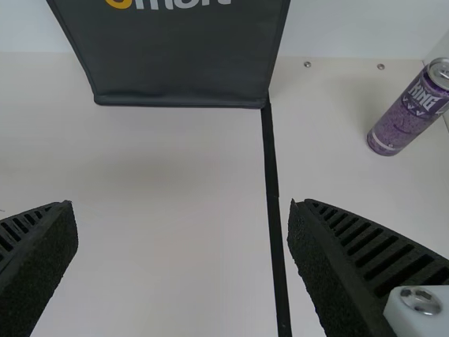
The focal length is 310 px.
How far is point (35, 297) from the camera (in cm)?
8.4
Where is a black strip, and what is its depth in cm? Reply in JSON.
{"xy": [275, 221], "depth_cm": 45.5}
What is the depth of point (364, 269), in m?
0.077
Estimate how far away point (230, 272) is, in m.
0.424
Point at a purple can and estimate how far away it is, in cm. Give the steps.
Position in the image: (410, 114)
Edge pixels: (401, 94), (434, 122)
Size in pixels = √((434 - 401)² + (122 - 94)²) = 43 px
Real size ≈ 5.6 cm
Distance = focal length × real size / size in pixels = 310 × 5.6 / 43 = 40.4 cm
